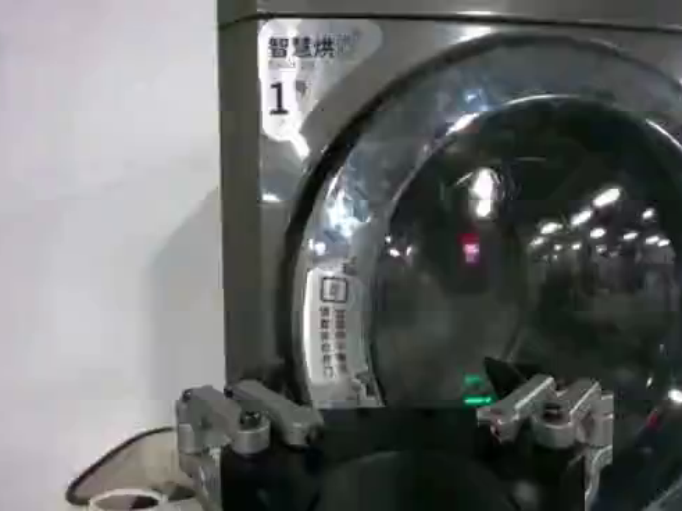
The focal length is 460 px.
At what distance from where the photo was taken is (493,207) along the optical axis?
1.635ft

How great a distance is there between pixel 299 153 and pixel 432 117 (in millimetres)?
138

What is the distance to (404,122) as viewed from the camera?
45.4 cm

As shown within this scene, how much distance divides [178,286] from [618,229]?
1.023 m

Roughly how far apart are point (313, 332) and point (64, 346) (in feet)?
3.270

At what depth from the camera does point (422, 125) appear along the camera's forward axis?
45.5 cm

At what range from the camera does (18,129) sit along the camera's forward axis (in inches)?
46.79

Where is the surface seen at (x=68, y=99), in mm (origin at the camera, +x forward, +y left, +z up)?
(1206, 688, 396)

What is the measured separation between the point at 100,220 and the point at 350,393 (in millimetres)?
1004

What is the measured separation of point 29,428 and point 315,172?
1128 mm

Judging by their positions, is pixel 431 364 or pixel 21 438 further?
pixel 21 438

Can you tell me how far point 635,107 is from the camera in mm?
465

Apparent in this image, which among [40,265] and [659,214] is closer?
[659,214]

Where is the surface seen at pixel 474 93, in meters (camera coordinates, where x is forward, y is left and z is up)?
(0.458, -0.136, 0.164)

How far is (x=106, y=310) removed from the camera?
118.9 centimetres

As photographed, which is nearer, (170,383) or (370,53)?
(370,53)

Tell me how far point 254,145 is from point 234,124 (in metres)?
0.035

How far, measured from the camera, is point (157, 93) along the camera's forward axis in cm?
122.8

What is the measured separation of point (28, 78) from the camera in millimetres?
1195

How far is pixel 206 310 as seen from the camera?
3.968 ft

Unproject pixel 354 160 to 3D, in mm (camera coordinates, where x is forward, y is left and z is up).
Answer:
(452, -14, 93)
